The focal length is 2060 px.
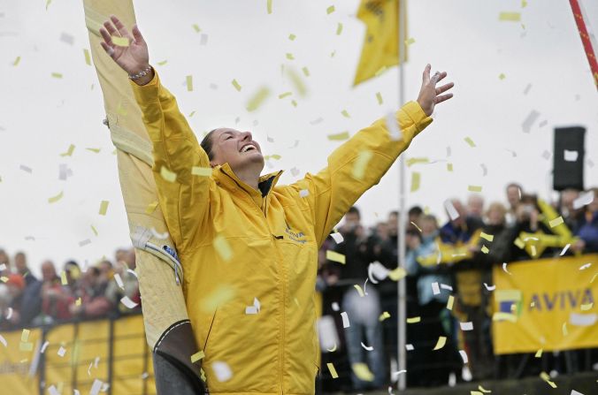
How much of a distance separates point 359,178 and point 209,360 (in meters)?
1.63

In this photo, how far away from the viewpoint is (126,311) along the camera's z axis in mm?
24156

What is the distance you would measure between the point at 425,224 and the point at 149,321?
11361 millimetres

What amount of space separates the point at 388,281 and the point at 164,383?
12.7 metres

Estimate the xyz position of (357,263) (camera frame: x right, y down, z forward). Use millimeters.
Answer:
(630, 710, 22094)

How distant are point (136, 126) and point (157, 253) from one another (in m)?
0.96

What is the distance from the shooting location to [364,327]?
21781mm

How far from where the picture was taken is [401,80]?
987 inches

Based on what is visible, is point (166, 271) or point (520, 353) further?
point (520, 353)

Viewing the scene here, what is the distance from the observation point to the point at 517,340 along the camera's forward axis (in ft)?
65.9

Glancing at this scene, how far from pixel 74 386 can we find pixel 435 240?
5595mm

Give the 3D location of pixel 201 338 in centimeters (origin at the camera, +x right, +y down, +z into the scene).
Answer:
(-45, 65, 953)

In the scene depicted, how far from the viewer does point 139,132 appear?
34.2 feet

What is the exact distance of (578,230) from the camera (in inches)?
742

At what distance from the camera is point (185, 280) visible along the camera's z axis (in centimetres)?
984

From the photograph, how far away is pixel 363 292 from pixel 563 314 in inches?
114

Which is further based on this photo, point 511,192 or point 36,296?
point 36,296

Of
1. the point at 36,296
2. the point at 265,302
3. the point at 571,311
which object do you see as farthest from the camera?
the point at 36,296

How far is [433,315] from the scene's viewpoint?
70.2 ft

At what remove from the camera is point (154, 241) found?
32.3 ft

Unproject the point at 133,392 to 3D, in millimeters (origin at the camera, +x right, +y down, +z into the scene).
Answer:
(-1941, 2287, 24156)

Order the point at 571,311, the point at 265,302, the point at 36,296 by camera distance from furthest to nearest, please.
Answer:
the point at 36,296 → the point at 571,311 → the point at 265,302

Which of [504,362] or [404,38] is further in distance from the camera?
[404,38]
